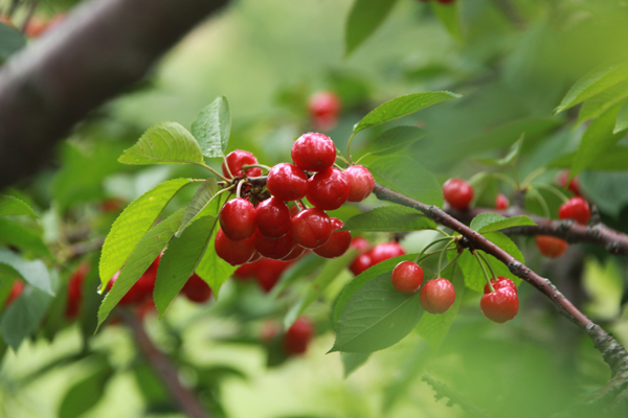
Question: Find the distance between the background leaf located at (164, 146) and the camera. Measure in centimetres.
Answer: 31.9 cm

Question: In terms of distance to the camera, which is greater: pixel (158, 41) or the cherry cluster?
Answer: pixel (158, 41)

Question: What distance is the ripe red cherry located at (314, 152) from the camera at? Measure in centimetres.
Answer: 32.0 cm

Question: Say the depth of the green leaf located at (140, 260). Measure in centimetres.
Answer: 30.6 cm

Question: Is pixel (122, 54) less than 27 cm away from where the picture was taken? True or false?
Answer: false

Question: Measure the background leaf located at (164, 146) to the ripe red cherry located at (314, 152), straight line. Measure in centimetres.
Answer: 6.7 cm

Question: how far away is pixel (385, 142) from the camera in this shot
Measure in centimetres.
Answer: 35.4 cm

